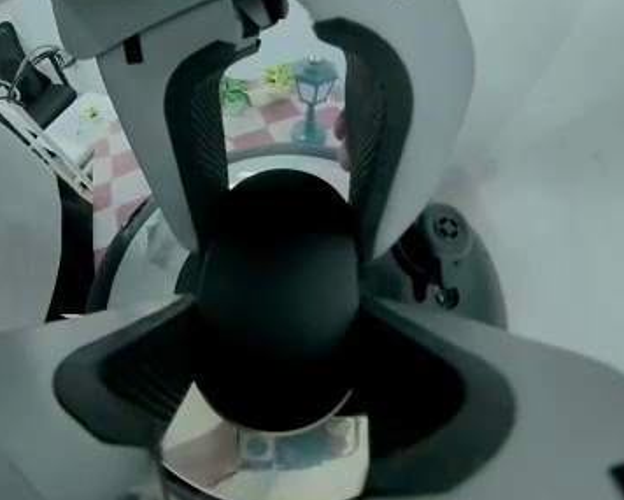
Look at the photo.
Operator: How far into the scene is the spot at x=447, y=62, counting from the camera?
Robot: ~2.6 in
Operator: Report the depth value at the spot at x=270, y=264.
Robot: ~3.5 in
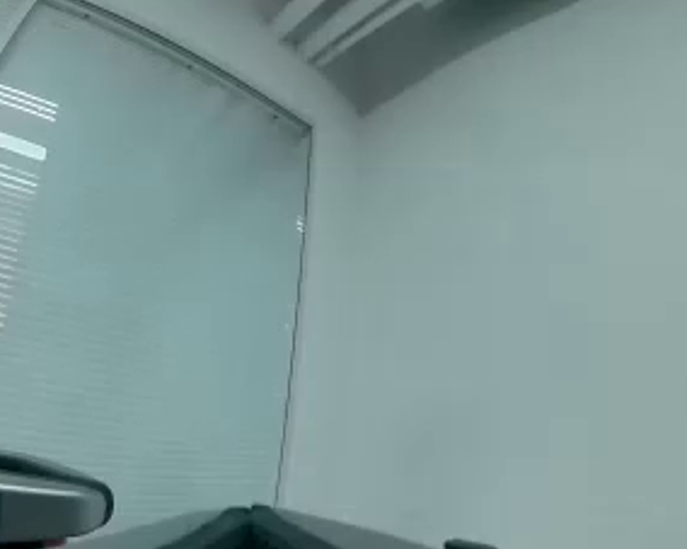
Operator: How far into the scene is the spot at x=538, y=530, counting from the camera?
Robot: ~30.7 in
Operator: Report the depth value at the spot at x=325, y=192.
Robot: ~54.2 in
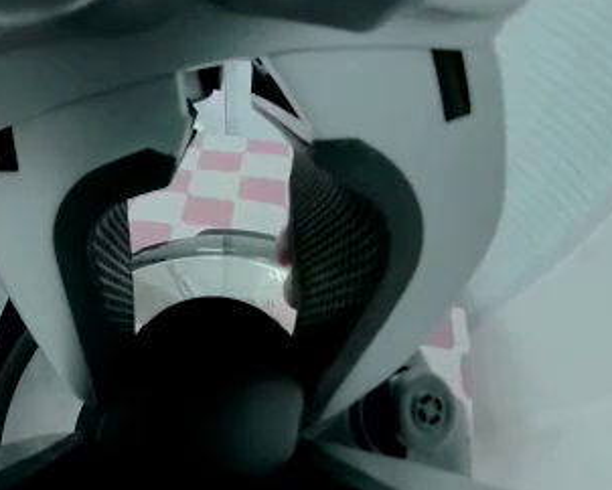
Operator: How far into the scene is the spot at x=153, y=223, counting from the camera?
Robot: ~16.7 in
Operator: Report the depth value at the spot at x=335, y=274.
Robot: ~3.9 in
